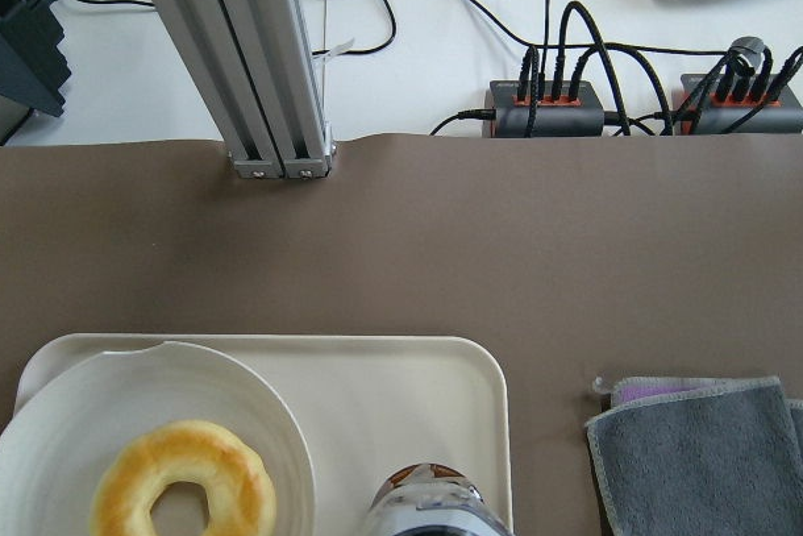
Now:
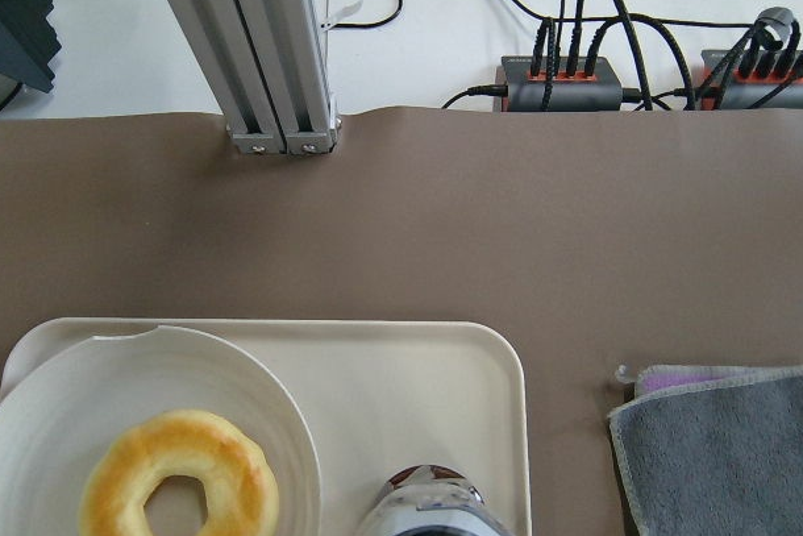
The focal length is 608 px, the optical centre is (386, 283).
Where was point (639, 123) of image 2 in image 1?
[617, 148]
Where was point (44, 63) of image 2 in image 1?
[54, 89]
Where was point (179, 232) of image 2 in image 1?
[183, 252]
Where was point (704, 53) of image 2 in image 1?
[684, 77]
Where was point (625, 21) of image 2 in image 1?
[602, 52]
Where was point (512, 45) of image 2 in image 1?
[501, 69]
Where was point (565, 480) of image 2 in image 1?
[546, 485]
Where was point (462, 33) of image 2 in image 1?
[453, 59]
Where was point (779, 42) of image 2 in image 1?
[752, 69]
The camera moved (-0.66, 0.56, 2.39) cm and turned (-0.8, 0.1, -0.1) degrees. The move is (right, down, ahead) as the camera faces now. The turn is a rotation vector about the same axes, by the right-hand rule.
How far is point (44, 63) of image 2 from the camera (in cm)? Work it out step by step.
Match in image 1: (54, 89)
Lens distortion: small
With the camera's turn undone = (54, 89) rotated by (0.8, -0.1, 0.1) degrees = (51, 79)
Shift in y = 79 - 63 = 16 px
Pixels from centre = 79 - 283 = -204 px
Depth = (focal length * move down - pixels from centre * move ahead) / shift = (608 * 0.56 - (-204) * 2.39) / 16 = (340.48 - (-487.56)) / 16 = 828.04 / 16 = 51.8 cm
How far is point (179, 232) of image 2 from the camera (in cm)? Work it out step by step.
Match in image 1: (183, 252)
Lens distortion: small
With the camera's turn undone = (183, 252) rotated by (0.8, -0.1, 0.1) degrees = (182, 243)
Shift in y = 243 - 232 = 11 px
Pixels from centre = 243 - 283 = -40 px
Depth = (focal length * move down - pixels from centre * move ahead) / shift = (608 * 0.56 - (-40) * 2.39) / 11 = (340.48 - (-95.6)) / 11 = 436.08 / 11 = 39.6 cm
